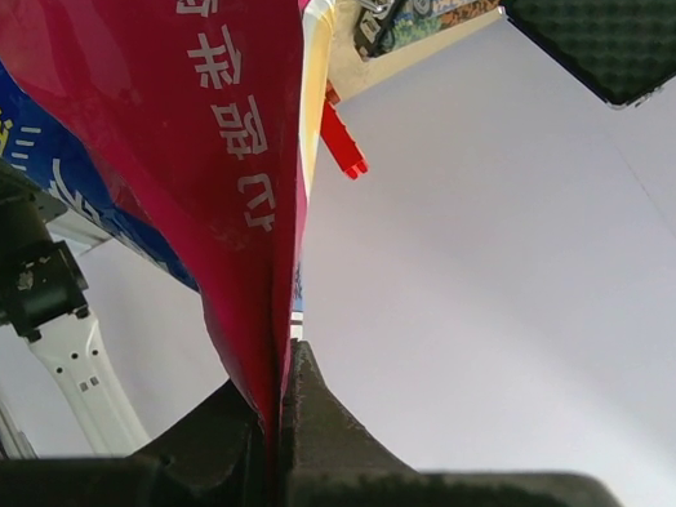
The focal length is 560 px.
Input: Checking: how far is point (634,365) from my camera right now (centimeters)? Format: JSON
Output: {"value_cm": 86.7}
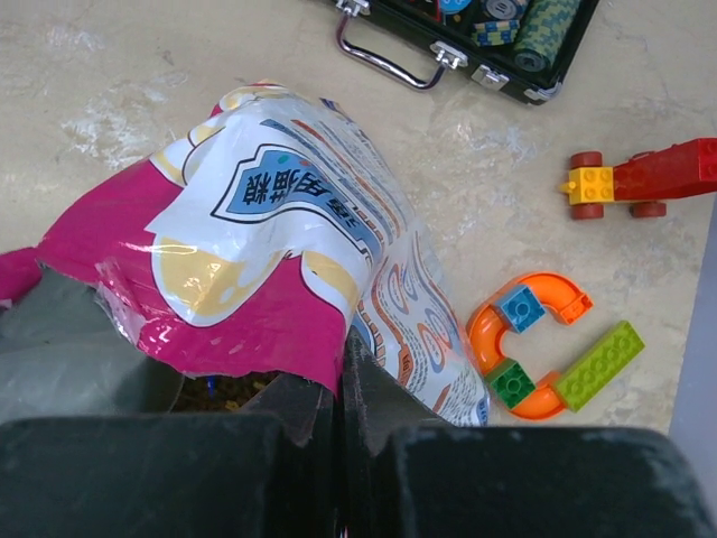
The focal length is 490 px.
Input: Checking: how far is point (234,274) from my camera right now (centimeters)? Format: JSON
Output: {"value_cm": 11.3}
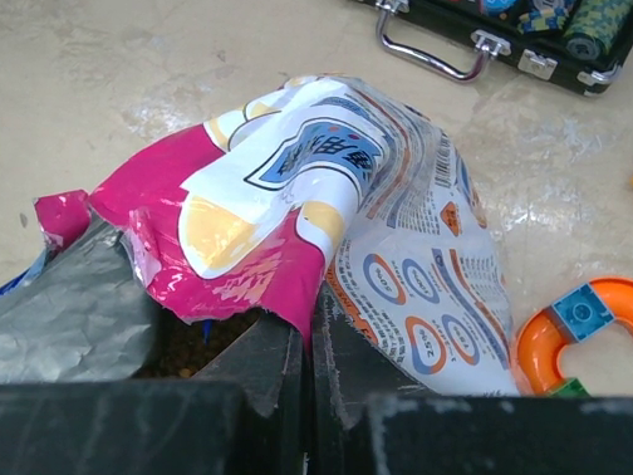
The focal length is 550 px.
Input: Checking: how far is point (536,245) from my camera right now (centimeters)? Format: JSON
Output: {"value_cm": 43.9}
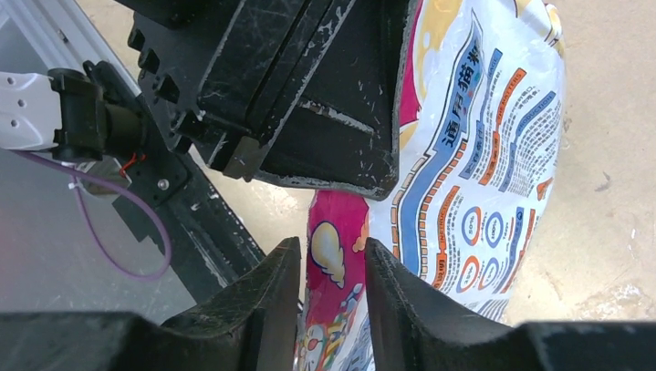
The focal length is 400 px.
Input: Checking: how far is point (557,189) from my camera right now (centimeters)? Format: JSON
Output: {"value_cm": 39.7}
